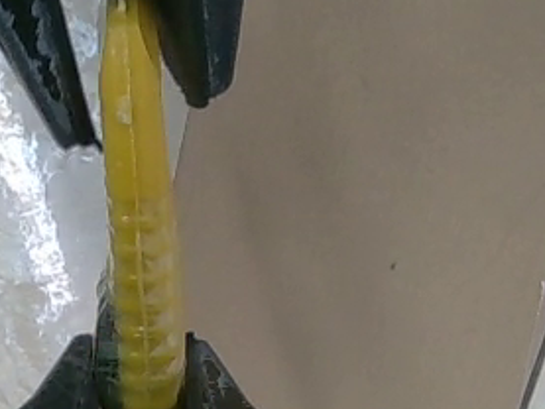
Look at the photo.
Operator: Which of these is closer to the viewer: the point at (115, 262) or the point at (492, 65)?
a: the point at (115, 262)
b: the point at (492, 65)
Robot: a: the point at (115, 262)
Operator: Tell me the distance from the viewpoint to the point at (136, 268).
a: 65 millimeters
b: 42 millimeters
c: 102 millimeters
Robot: c: 102 millimeters
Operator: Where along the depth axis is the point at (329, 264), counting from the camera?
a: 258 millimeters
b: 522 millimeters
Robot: a: 258 millimeters
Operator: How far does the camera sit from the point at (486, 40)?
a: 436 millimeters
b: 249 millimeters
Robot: b: 249 millimeters
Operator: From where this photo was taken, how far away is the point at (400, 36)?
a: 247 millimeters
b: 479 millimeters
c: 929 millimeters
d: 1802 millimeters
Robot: a: 247 millimeters
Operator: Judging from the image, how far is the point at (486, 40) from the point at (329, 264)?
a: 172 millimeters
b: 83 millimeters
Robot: b: 83 millimeters
